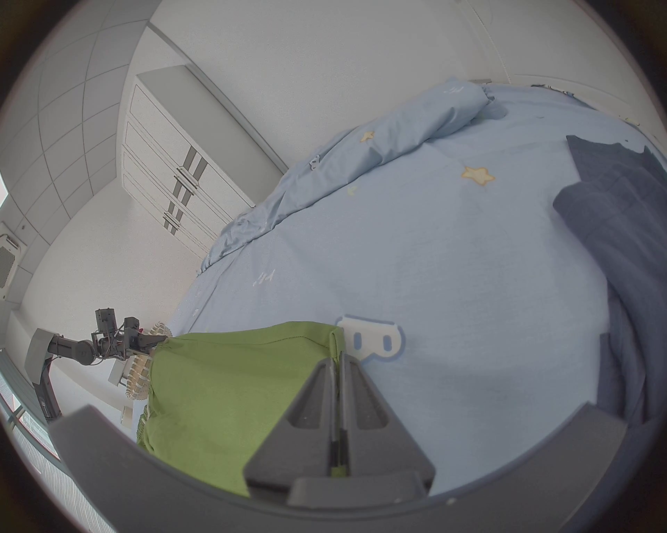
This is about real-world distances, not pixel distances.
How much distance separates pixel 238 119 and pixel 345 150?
4.774 feet

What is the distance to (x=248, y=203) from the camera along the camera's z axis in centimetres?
120.5

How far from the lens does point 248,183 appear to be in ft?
3.823

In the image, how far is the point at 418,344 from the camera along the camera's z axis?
9.7 cm

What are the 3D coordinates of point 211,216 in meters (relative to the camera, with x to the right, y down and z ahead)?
(-1.071, -0.451, 1.381)

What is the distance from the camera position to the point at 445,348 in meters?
0.085

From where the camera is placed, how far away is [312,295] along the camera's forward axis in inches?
7.42

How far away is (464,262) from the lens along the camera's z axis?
0.109 meters

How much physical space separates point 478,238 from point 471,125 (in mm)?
301

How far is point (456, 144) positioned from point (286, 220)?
405 millimetres

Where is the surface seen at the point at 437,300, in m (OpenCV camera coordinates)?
(0.069, 0.022, 0.106)

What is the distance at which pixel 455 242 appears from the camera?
0.123 m

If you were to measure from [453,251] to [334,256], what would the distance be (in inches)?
5.06

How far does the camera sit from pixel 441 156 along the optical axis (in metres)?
0.216

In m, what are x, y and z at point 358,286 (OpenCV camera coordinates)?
(0.023, 0.017, 0.158)

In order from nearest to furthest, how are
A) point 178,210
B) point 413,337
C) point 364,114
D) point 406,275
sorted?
point 413,337
point 406,275
point 364,114
point 178,210

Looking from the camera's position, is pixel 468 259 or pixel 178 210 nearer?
pixel 468 259

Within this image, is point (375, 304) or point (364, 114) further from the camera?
point (364, 114)

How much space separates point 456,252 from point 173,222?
7.952 feet

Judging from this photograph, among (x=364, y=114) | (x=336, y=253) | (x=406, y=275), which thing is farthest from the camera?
(x=364, y=114)

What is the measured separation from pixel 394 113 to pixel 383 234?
33.3cm

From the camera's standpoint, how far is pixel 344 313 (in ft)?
0.481

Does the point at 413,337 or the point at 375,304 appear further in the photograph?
the point at 375,304
